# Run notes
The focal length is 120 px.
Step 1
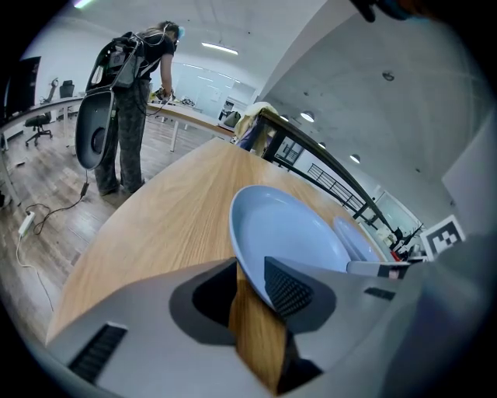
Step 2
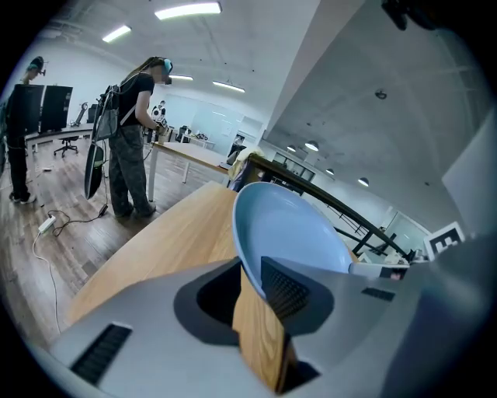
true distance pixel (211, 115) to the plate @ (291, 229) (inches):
217
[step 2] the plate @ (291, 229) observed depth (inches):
7
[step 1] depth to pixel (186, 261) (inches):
4
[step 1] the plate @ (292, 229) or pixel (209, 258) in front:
pixel (209, 258)
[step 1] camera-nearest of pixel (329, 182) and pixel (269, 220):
pixel (269, 220)
